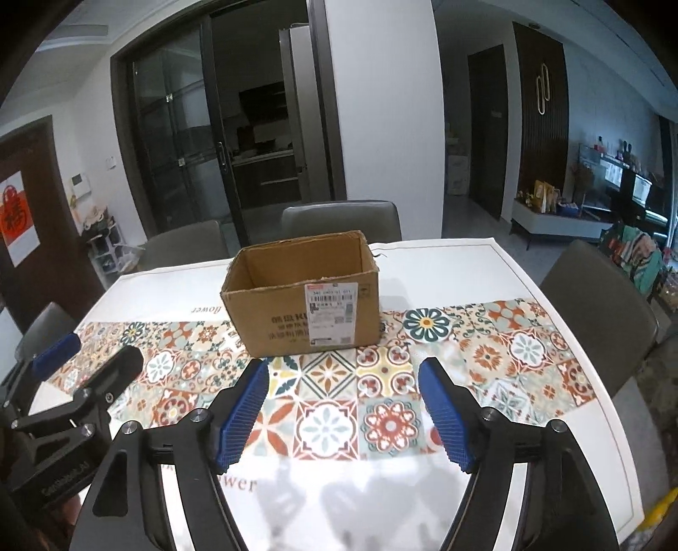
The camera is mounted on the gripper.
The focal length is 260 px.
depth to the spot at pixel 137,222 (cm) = 149.2
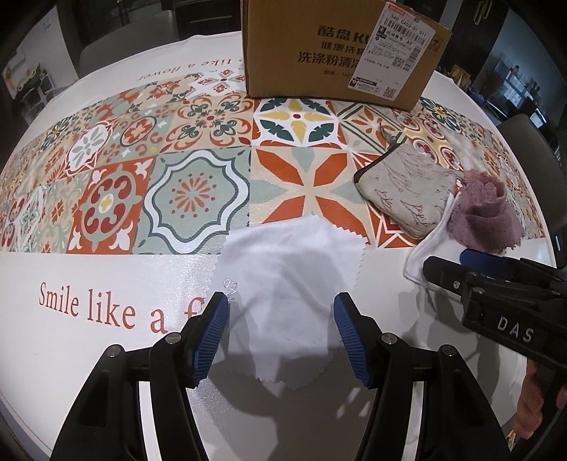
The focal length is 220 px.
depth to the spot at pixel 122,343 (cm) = 11.0
